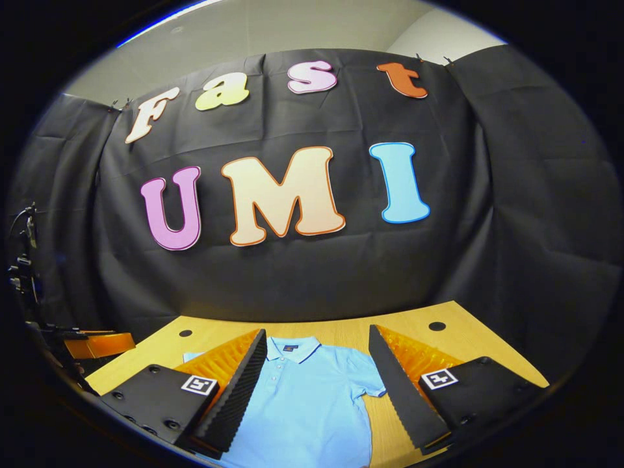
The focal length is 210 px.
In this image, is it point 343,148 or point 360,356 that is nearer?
point 360,356

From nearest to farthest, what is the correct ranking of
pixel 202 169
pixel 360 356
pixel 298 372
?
pixel 298 372, pixel 360 356, pixel 202 169

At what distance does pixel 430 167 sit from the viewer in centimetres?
60.2

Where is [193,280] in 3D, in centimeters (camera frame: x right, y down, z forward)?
(-40.7, 17.7, 61.7)

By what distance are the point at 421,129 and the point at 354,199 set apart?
1.417 ft

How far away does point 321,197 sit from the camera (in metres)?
0.595

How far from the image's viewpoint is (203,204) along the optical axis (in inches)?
23.06

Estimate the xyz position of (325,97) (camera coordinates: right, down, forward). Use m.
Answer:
(0.045, -0.563, 0.603)

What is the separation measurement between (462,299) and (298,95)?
1062 millimetres

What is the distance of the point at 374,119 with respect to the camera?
1.983 ft

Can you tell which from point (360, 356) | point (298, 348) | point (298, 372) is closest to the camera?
point (298, 372)

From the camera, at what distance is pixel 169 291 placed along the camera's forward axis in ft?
2.037

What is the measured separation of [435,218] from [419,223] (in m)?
0.066

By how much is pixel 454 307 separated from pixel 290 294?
1.796 feet

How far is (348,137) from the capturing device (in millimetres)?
604

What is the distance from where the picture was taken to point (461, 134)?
606mm

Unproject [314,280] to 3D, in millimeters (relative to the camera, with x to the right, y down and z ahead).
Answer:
(7, 158, 611)

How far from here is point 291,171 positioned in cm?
59.4

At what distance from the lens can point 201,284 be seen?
0.620 meters

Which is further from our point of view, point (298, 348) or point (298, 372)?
point (298, 348)

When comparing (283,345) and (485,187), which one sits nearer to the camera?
(283,345)

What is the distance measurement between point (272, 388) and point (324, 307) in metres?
0.342

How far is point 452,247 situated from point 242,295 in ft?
2.402
